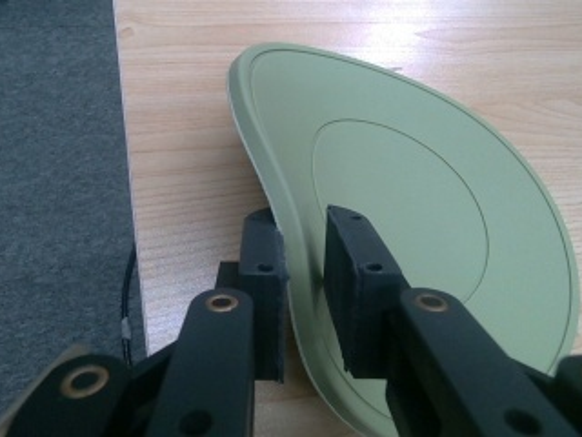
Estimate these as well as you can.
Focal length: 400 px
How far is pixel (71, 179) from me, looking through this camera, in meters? 0.779m
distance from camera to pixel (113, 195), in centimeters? 78.4cm
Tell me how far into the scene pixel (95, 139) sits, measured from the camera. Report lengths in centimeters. 83.2cm
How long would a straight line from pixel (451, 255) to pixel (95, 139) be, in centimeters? 86.1cm
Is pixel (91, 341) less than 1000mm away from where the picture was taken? yep
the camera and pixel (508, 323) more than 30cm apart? nope
